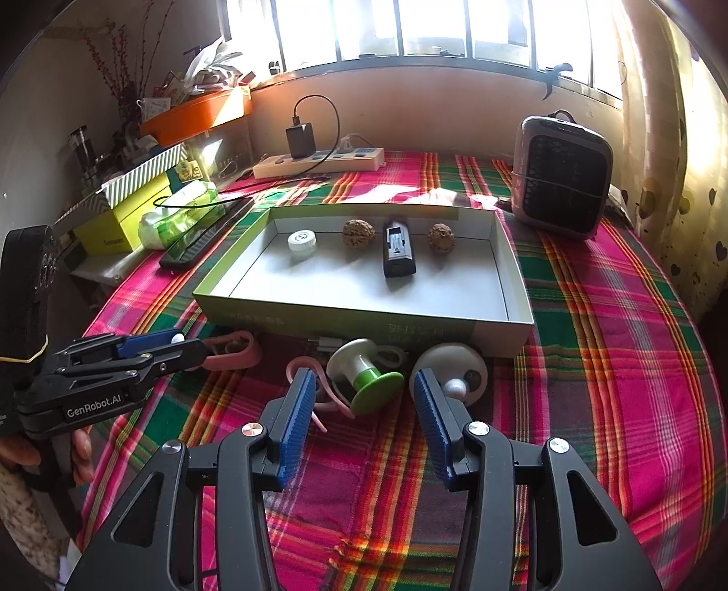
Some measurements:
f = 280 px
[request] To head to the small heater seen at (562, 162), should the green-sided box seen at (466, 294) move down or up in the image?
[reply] up
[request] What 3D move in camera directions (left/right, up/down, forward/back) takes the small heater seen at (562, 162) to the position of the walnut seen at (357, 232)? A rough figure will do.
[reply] left 8 inches, down 3 inches and forward 2 inches
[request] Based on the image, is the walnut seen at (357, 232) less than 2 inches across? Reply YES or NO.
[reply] YES
